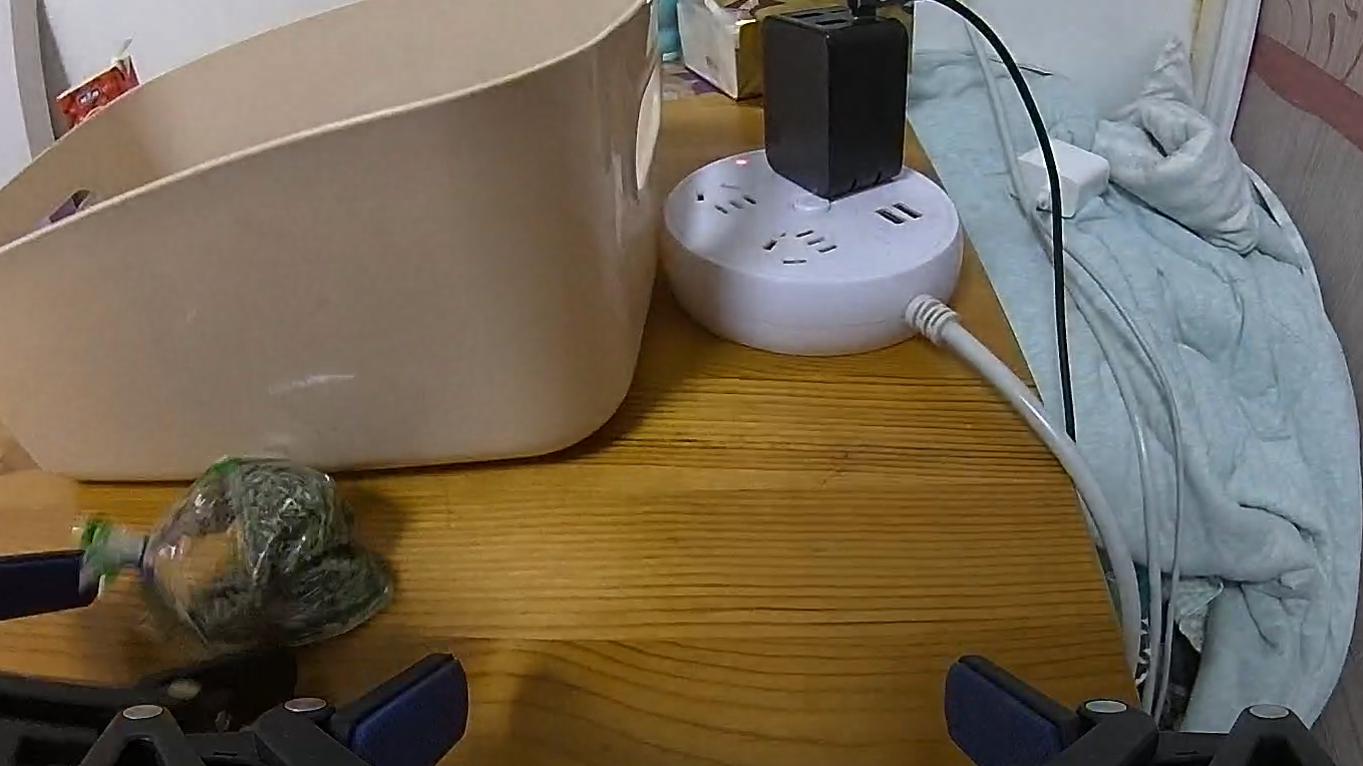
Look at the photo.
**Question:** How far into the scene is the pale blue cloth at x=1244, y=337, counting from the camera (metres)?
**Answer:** roughly 0.395 metres

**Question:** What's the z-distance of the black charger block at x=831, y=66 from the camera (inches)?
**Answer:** roughly 8.9 inches

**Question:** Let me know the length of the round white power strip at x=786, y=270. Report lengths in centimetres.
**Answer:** roughly 10.5 centimetres

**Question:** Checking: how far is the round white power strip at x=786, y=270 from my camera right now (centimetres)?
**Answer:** roughly 23.8 centimetres

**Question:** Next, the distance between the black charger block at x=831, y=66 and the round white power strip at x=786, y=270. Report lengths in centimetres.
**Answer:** roughly 7.7 centimetres

